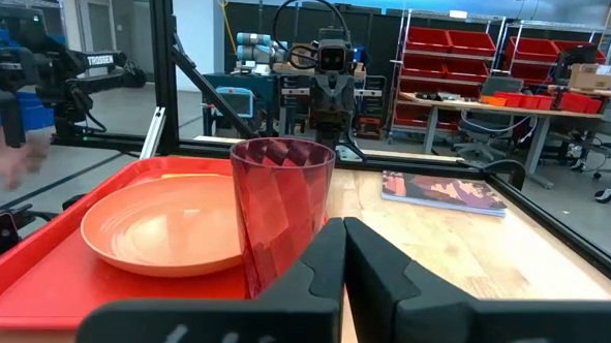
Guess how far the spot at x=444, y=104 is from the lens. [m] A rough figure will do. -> Approximately 2.98 m.
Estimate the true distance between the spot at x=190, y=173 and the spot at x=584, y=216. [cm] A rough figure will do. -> Approximately 297 cm.
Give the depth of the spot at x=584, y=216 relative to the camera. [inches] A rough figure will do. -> Its depth is about 97 in.
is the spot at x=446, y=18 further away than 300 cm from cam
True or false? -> True.
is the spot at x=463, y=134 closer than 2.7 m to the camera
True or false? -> False.
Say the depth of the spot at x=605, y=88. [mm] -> About 2979 mm.
